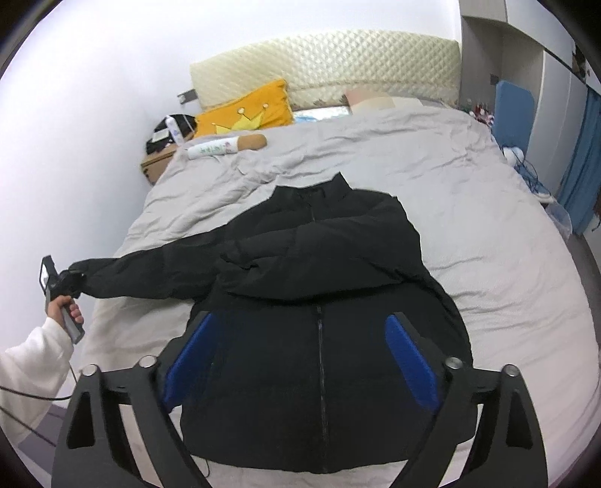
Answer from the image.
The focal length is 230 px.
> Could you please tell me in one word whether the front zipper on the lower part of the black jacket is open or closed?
Closed
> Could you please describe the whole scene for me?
A black jacket is spread out on a bed with a light grey cover, and one of its sleeves is stretched out to the left, where a hand is holding a dark handheld device at its end. A yellow pillow with a crown design rests near the cream quilted headboard, with a small wooden nightstand beside the bed. Dark gripper parts with blue pads are visible at the bottom of the view.
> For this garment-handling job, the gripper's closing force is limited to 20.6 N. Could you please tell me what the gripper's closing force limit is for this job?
The gripper's closing force is limited to 20.6 N.
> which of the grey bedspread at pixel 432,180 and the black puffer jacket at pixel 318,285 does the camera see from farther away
That would be the grey bedspread.
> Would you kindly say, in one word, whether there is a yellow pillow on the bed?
Yes
